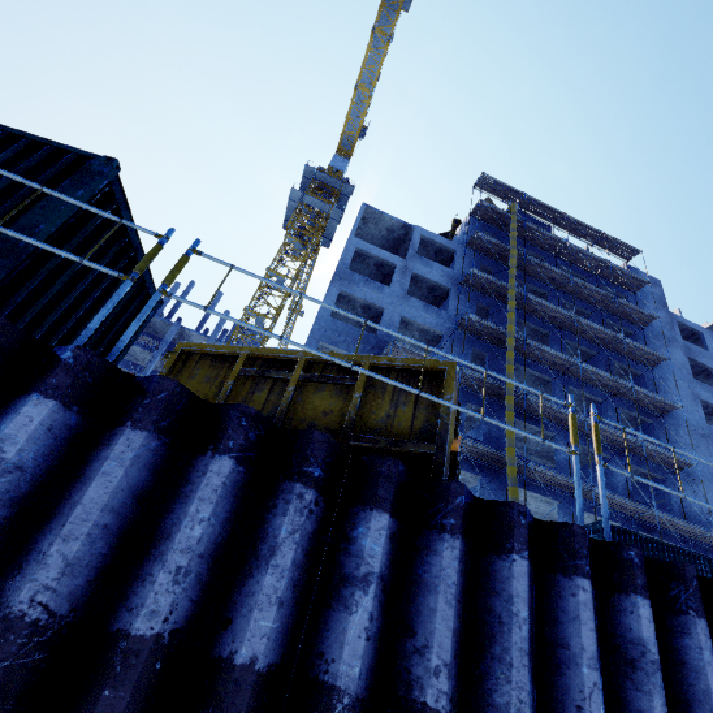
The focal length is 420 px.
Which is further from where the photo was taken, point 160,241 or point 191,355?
point 191,355

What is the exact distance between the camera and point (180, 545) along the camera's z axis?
2.21 meters

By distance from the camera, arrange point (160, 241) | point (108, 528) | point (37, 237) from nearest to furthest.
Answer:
point (108, 528), point (160, 241), point (37, 237)

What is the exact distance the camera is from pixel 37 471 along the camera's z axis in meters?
2.27

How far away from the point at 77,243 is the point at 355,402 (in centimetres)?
346

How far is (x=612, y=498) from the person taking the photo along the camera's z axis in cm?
2141

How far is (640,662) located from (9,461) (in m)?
3.87

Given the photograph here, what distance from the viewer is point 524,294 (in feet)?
88.5

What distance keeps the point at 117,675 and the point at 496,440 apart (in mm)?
22679

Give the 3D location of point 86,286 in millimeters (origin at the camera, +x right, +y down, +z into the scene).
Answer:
(-3126, -819, 5012)

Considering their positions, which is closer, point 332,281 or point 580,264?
point 332,281

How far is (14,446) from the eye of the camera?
2214mm

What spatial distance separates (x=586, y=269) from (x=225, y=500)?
1495 inches

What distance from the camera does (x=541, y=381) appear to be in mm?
27621

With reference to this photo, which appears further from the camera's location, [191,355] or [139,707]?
[191,355]

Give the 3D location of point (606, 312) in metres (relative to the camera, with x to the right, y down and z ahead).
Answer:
(19.68, -3.44, 31.51)

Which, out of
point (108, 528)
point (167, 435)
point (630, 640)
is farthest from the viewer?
point (630, 640)

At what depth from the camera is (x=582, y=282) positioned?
3009 centimetres

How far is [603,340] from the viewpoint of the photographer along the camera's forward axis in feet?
94.4

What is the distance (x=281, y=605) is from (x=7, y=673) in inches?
44.1

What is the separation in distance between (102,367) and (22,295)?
92.4 inches

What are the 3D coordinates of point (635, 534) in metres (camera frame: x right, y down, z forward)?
(11.09, 7.02, 16.07)

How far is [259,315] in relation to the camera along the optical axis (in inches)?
1390
